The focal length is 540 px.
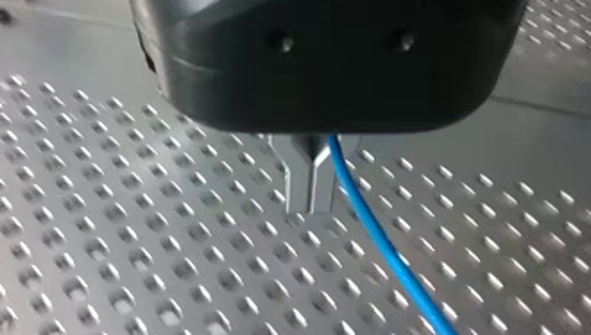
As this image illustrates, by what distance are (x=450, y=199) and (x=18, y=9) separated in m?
0.29

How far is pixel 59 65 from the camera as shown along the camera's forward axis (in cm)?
31.5

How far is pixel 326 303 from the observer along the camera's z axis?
228 mm

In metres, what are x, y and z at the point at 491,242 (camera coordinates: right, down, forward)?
(0.090, 0.035, 0.256)

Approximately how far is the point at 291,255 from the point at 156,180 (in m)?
0.08

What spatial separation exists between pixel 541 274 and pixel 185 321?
0.16 meters

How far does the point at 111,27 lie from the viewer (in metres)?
0.34

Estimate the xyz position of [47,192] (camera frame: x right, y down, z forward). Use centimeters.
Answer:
(-11.7, 1.2, 25.2)

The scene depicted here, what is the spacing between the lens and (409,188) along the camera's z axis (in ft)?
0.90

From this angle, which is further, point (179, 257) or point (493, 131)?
point (493, 131)

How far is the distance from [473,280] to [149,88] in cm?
19.8

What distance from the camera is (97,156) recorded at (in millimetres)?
270

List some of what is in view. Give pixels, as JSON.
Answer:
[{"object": "blue cable", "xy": [396, 267]}]

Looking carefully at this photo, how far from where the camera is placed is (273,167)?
10.88 inches

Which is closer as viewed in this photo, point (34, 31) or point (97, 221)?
point (97, 221)

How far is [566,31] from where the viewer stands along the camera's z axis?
38.7 cm

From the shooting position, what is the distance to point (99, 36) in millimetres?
337

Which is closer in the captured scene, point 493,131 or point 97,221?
point 97,221
